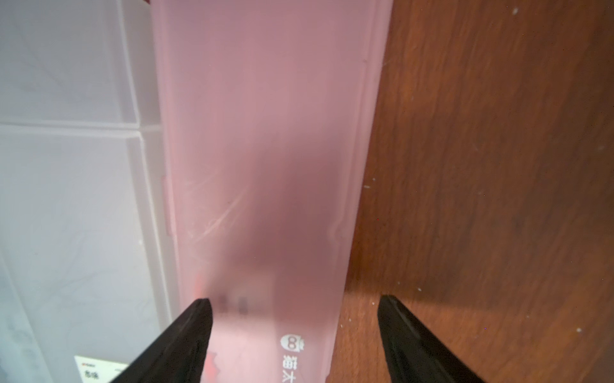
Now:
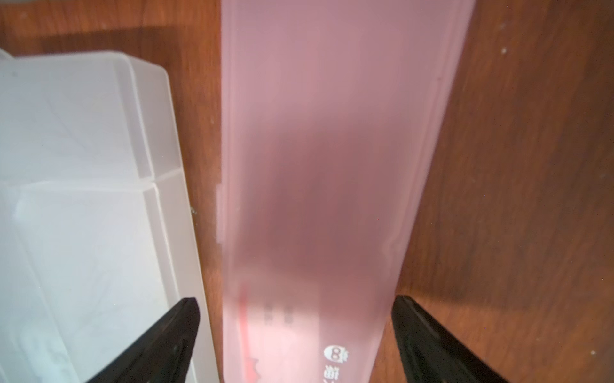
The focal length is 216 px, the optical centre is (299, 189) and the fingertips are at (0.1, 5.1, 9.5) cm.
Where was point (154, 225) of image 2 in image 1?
[137, 179]
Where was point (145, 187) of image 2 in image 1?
[129, 134]
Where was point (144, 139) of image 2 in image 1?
[128, 79]
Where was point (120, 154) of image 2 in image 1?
[101, 93]
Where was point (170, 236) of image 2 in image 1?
[155, 194]
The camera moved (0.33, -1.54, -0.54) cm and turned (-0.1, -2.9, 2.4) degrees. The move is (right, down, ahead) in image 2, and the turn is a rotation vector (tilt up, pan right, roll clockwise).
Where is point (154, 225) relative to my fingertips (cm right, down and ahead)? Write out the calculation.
Match in image 1: (137, 179)
Lens distortion: small
With the camera's turn undone = (137, 179) rotated by (0.1, 2.9, -2.4) degrees = (153, 185)
Disparity in y = 185 - 225 = -40 px
Pixels from centre = 185 - 189 = -4 px
Depth = (focal length × move down - pixels from centre × move ahead) / disparity = (216 × (-1.54) - (-4) × (-0.54)) / (-40) = (-332.64 - 2.16) / (-40) = -334.8 / (-40) = 8.4 cm
Right of the camera = (x - centre x) × depth / focal length = (154 - 299) × 8.4 / 216 = -5.6 cm
Down from the camera = (y - centre y) × depth / focal length = (225 - 189) × 8.4 / 216 = 1.4 cm
From the fingertips = (right, down, depth) - fingertips = (-5.6, 1.4, 8.4) - (0.1, 5.1, 9.5) = (-5.7, -3.7, -1.1) cm
Between the fingers? no
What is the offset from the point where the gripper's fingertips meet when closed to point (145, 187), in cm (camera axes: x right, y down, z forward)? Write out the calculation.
Match in image 1: (129, 134)
Lens distortion: small
With the camera's turn undone = (129, 134) rotated by (0.1, 2.9, -2.4) degrees = (144, 142)
Disparity in y = 142 - 187 = -45 px
Pixels from centre = 142 - 189 = -47 px
Depth = (focal length × move down - pixels from centre × move ahead) / disparity = (216 × (-1.54) - (-47) × (-0.54)) / (-45) = (-332.64 - 25.38) / (-45) = -358.02 / (-45) = 8.0 cm
Right of the camera = (x - centre x) × depth / focal length = (145 - 299) × 8.0 / 216 = -5.7 cm
Down from the camera = (y - centre y) × depth / focal length = (187 - 189) × 8.0 / 216 = -0.1 cm
From the fingertips = (right, down, depth) - fingertips = (-5.7, -0.1, 8.0) - (0.1, 5.1, 9.5) = (-5.8, -5.2, -1.5) cm
Between the fingers? no
